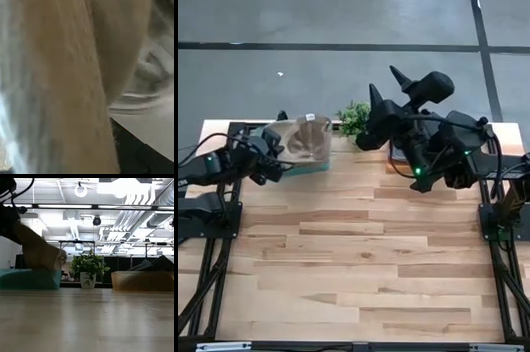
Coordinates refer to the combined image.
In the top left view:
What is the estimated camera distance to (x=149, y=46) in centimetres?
23.4

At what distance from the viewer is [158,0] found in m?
0.211

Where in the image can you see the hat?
(48, 47)

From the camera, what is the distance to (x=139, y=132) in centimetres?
27.5

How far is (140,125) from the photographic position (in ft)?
0.898

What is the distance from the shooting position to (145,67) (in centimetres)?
25.2

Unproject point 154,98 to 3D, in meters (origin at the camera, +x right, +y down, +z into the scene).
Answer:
(0.063, 0.010, 0.262)

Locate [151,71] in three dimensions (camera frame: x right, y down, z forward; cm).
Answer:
(5.8, -1.4, 25.1)

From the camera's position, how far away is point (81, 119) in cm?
5.7

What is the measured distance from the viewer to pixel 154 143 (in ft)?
0.881

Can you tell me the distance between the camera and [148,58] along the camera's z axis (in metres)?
0.246
